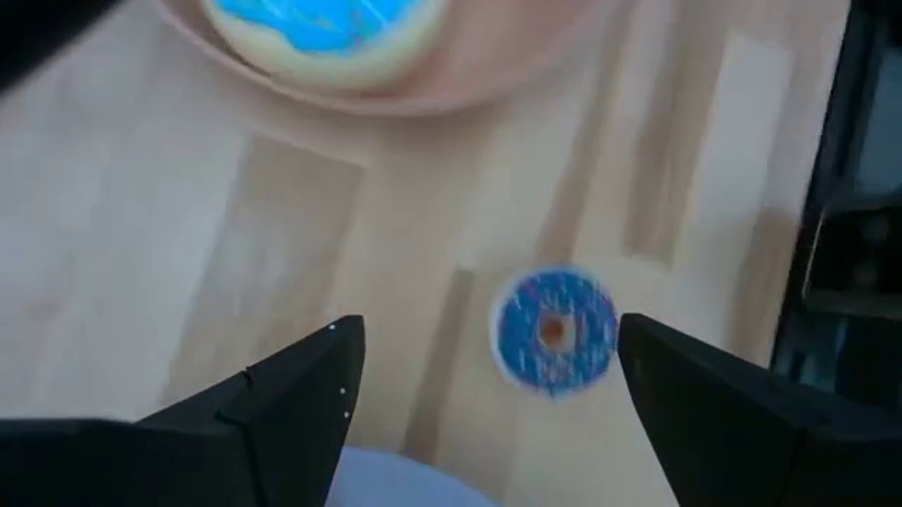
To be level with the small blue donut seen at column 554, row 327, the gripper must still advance 2 in.
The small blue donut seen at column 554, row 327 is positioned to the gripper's right.
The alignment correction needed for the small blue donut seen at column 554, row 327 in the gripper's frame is 1 in right and 1 in down.
